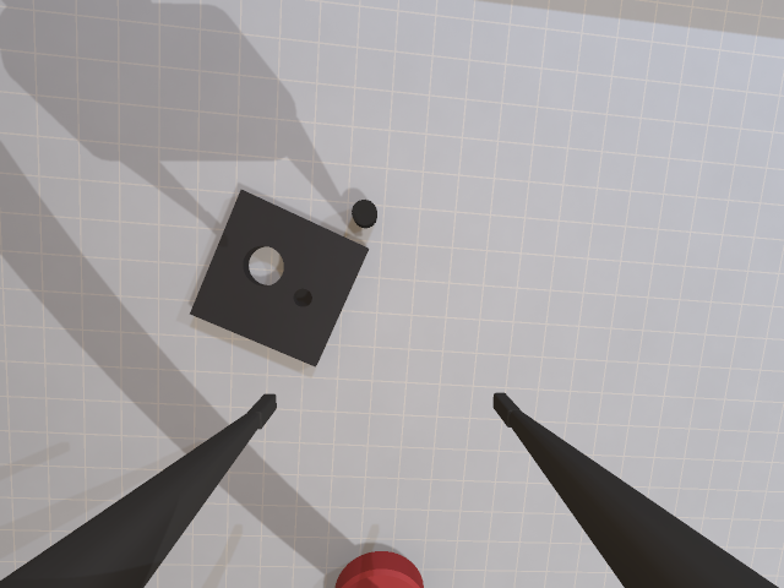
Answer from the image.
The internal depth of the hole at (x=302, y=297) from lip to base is 0.010m.
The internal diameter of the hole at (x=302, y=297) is 0.016m.
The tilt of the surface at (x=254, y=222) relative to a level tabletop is 0 degrees.
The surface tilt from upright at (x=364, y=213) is 90 degrees.
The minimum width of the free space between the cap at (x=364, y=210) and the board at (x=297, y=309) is 0.014m.
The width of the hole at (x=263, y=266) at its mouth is 0.034m.
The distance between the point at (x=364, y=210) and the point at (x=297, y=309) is 0.102m.
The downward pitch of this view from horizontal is 84 degrees.
